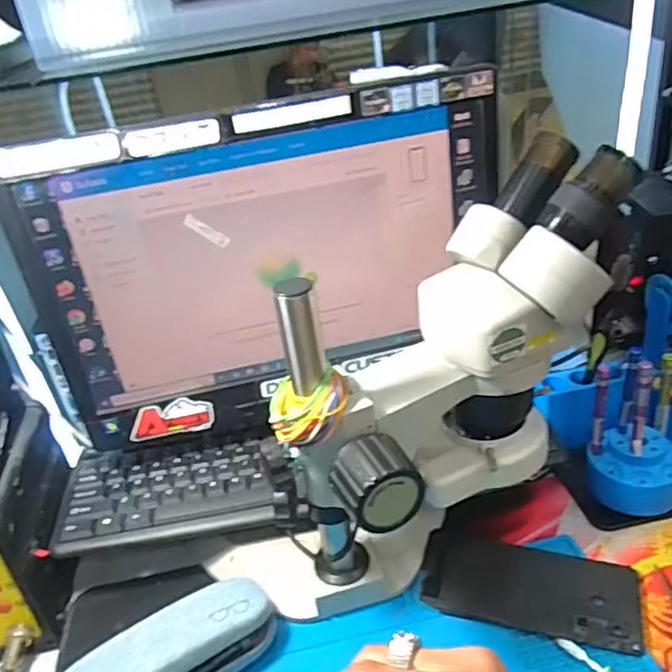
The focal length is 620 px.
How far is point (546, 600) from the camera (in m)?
0.476
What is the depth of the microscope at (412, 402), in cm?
44.8
